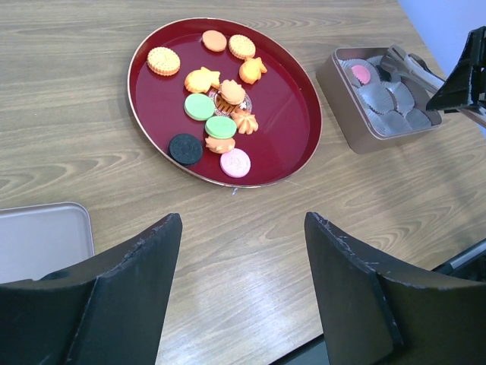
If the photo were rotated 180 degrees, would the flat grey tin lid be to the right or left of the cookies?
Right.
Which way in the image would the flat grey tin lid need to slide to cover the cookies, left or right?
Right.
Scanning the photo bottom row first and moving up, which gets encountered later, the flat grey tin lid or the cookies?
The cookies.
